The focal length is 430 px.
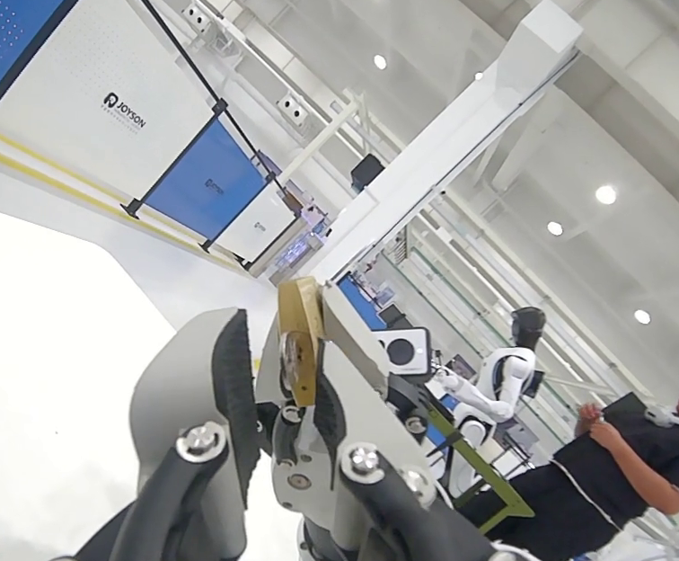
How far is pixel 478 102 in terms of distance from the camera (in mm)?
4371

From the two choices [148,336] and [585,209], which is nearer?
[148,336]

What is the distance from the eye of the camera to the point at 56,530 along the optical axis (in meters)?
0.24

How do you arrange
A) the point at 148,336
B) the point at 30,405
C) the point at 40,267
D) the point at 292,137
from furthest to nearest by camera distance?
the point at 292,137 > the point at 148,336 > the point at 40,267 > the point at 30,405

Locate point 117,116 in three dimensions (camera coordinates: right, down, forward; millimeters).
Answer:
(-1422, -1053, 2806)

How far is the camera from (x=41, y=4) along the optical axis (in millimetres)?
1995

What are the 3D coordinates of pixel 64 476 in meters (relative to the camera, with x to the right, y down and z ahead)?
(-0.206, 0.143, 0.283)

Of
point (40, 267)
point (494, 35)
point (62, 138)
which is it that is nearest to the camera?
point (40, 267)

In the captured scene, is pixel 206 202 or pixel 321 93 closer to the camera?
pixel 206 202

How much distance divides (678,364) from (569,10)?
14.959ft

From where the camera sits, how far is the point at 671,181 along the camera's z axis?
440.3 cm

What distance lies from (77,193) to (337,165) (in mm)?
4484

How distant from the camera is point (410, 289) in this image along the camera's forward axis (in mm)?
6568

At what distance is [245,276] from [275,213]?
0.83 meters

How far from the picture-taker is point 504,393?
2.46 m

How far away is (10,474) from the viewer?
0.25 m

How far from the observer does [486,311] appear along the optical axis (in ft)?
21.07

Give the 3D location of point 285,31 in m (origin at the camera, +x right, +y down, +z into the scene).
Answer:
(-0.781, -3.519, 6.594)

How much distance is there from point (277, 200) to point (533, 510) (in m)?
4.22

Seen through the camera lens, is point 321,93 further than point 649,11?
Yes

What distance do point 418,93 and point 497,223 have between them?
82.54 inches

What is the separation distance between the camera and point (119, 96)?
8.889 ft

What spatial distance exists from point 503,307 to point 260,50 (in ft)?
16.62
